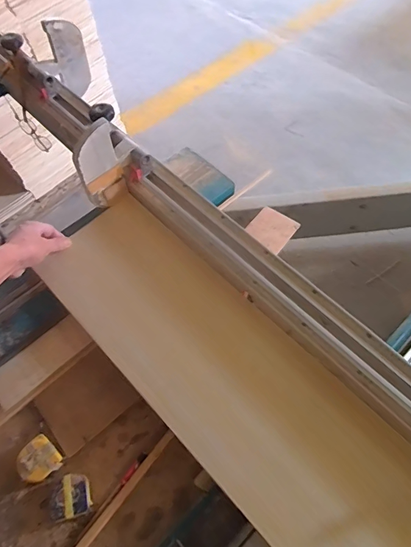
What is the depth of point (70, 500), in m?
0.538
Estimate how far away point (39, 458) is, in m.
0.558
